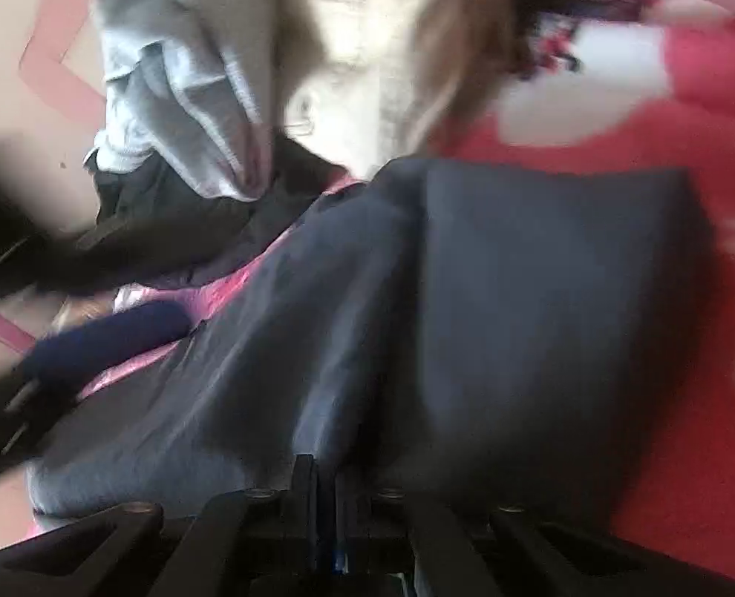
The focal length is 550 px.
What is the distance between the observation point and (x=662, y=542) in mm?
85

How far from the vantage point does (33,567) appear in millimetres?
61

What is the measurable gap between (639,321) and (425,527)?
5.6 cm

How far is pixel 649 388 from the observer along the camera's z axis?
9.8 cm

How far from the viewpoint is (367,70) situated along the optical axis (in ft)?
0.872

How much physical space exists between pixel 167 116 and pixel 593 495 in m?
0.340

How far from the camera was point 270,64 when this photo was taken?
12.75 inches

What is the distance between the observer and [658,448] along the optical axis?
0.320ft

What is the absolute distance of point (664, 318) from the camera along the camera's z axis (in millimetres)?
98

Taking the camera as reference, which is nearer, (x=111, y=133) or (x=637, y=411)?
(x=637, y=411)

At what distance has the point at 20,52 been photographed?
3.517 feet

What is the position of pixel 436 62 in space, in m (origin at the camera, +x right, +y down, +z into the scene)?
(0.033, -0.108, 0.238)

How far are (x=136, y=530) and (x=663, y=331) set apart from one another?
0.100 meters

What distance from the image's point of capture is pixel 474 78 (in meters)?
0.249

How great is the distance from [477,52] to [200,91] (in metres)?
0.178

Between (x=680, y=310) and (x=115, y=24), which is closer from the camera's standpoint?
(x=680, y=310)

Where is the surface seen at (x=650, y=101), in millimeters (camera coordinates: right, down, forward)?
(91, -64, 154)

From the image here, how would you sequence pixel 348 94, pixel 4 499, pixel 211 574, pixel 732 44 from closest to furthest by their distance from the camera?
pixel 211 574, pixel 732 44, pixel 348 94, pixel 4 499

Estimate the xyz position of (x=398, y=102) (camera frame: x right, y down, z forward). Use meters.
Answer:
(0.015, -0.092, 0.250)

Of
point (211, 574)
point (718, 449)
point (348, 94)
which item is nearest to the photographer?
point (211, 574)

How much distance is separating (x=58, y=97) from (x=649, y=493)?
56.58 inches

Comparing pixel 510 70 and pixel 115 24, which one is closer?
pixel 510 70

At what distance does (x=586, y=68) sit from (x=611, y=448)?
6.23 inches
